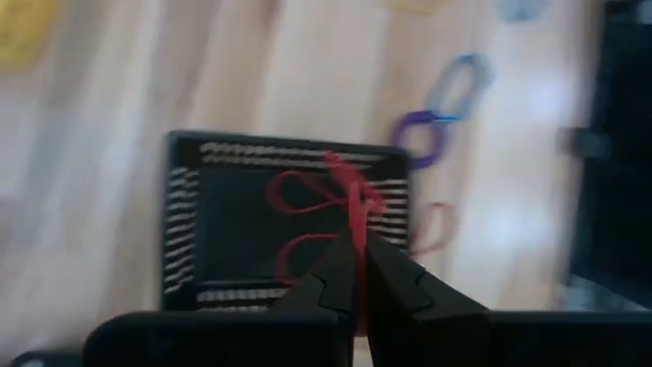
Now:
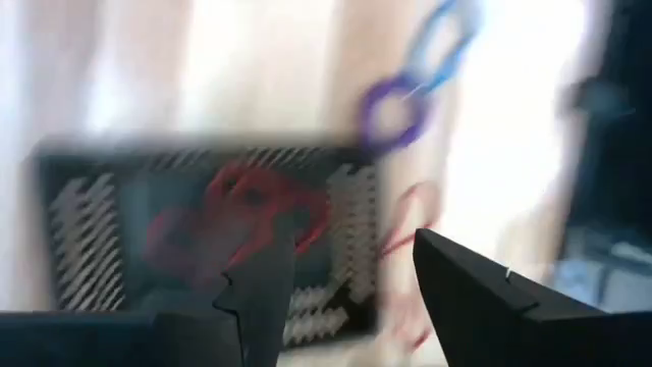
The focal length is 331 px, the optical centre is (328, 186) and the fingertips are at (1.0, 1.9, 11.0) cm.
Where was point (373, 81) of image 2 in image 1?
[403, 115]
